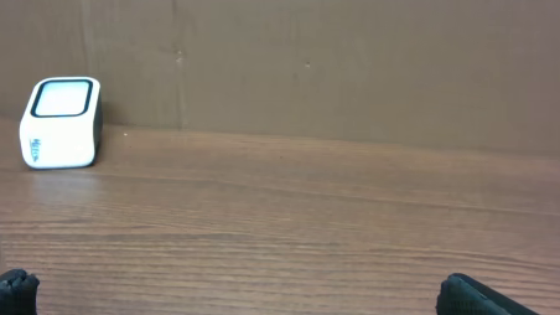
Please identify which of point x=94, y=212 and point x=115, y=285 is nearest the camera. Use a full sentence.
When point x=94, y=212 and point x=115, y=285 are compared by distance to the camera, the closer is point x=115, y=285.
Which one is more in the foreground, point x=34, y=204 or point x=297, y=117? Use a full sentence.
Of point x=34, y=204 and point x=297, y=117, the lower depth value goes to point x=34, y=204.
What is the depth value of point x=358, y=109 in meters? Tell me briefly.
The picture puts point x=358, y=109 at a depth of 0.611 metres.
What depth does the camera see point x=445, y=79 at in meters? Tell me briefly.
The depth of point x=445, y=79 is 0.584 metres.
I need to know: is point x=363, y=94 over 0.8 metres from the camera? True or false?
false
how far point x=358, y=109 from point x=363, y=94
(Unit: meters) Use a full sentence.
A straight line from point x=358, y=109 to point x=363, y=94 would be 0.024 metres long.
